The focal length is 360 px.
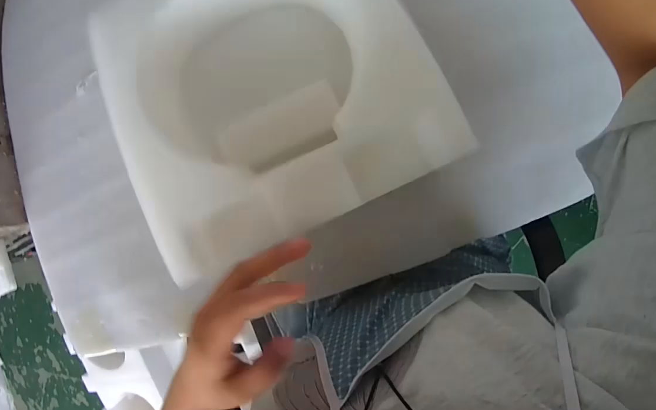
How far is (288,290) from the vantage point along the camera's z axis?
0.195 m

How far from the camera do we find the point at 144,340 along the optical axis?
36.9 cm

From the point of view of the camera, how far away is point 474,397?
0.521 ft

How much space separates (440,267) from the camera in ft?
1.428

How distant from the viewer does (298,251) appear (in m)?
0.220

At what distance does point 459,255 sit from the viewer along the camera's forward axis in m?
0.465

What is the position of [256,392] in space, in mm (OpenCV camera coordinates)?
(-45, 119, 205)

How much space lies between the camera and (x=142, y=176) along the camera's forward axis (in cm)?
25.2

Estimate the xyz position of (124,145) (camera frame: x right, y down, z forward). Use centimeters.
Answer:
(-16.1, -4.8, 25.3)

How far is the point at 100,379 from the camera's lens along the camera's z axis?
75.4cm

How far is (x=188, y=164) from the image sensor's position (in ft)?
0.824
